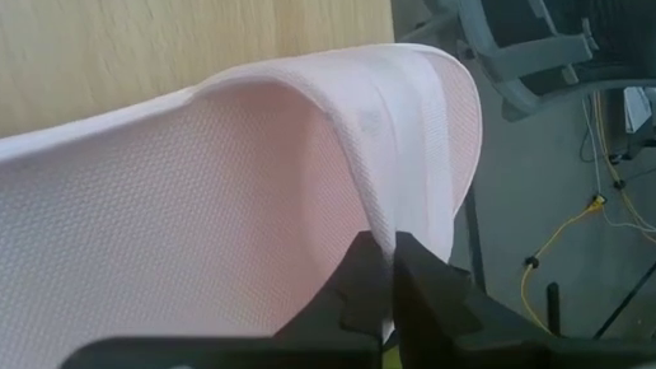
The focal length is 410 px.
Tell me the distance from the camera to the spot at pixel [496, 284]. I need it in m. Use a full sentence. The estimated depth of the spot at pixel [496, 284] from the camera is 1.97 metres.
Camera distance of the spot at pixel [262, 306]? I need it in m. Use a full sentence. The camera is separated from the spot at pixel [262, 306] by 0.17 metres.
Is the spot at pixel [633, 64] at a shallower depth than the spot at pixel [561, 115]? Write 1 for yes and 0 for no. 1
